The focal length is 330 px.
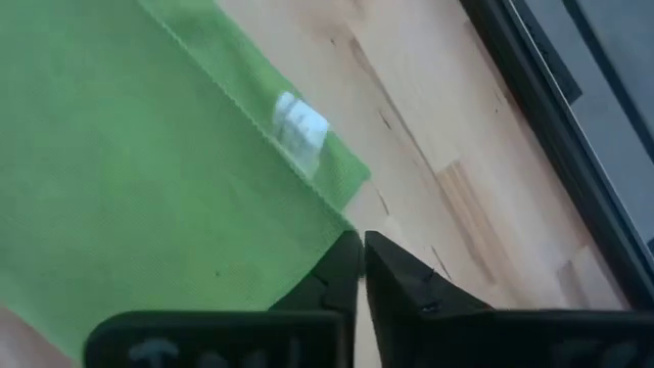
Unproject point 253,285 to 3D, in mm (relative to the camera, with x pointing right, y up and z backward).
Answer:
(-44, -60, -196)

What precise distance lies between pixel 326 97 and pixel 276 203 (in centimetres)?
7.9

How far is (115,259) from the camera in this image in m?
0.180

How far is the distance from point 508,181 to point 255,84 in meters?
0.197

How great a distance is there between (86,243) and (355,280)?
0.173 m

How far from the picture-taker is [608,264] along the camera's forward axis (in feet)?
0.875

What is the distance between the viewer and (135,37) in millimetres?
193

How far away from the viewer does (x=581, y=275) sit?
26.0 centimetres

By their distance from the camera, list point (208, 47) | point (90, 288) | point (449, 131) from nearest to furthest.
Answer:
point (90, 288), point (208, 47), point (449, 131)

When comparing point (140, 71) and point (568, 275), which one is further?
point (568, 275)

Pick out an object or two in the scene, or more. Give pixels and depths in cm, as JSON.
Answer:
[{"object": "small white tag", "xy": [298, 130], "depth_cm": 21.4}]

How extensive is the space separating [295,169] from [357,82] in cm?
7.6

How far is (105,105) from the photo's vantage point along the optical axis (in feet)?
0.610

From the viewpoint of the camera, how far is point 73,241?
17.6cm

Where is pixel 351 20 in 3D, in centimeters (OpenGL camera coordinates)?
(1.6, 11.6, -23.3)

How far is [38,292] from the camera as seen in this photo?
0.561ft

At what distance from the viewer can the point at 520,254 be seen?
0.248m
